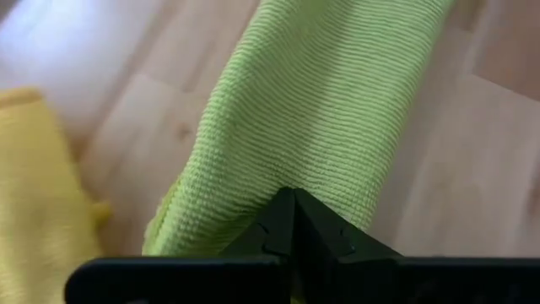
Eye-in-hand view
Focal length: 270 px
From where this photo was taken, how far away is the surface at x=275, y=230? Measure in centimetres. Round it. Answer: 7 cm
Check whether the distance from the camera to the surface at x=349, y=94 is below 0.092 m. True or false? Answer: false
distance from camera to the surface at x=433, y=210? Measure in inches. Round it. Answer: 4 in
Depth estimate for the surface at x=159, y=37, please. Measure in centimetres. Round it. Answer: 12 cm
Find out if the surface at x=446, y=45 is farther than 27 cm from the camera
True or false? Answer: false
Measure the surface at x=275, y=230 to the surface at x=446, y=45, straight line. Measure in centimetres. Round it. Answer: 12 cm
